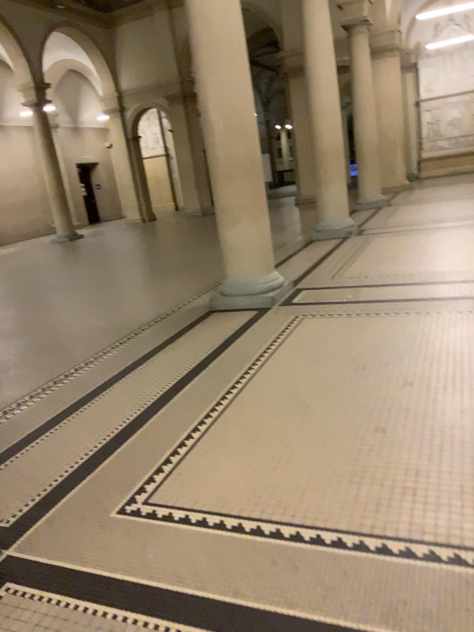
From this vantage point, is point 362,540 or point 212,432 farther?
point 212,432

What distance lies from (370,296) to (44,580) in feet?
12.1

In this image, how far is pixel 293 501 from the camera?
2.15 m

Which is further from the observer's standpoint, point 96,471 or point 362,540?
point 96,471

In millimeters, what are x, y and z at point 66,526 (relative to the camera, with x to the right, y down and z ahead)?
(-713, 914, 2213)

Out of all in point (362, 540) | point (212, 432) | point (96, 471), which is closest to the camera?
point (362, 540)

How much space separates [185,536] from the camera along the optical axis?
2047mm

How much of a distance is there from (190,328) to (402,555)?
323 cm

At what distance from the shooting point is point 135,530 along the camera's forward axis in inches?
83.3

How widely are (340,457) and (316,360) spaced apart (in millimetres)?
1221

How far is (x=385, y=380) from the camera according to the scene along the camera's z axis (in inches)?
124

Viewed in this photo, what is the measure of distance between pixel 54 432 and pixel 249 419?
1.17 meters

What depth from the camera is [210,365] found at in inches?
150

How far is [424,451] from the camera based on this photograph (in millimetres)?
2365

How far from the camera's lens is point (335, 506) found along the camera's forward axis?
2084 millimetres

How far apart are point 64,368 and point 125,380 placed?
76 centimetres

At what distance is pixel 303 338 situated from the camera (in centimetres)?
405

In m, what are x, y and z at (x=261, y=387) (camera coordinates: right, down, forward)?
(0.16, 0.49, 3.29)

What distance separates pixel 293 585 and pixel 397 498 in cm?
59

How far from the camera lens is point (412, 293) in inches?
186

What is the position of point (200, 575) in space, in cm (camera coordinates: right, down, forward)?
(-13, 93, 183)

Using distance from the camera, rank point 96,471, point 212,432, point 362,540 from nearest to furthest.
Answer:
point 362,540 < point 96,471 < point 212,432
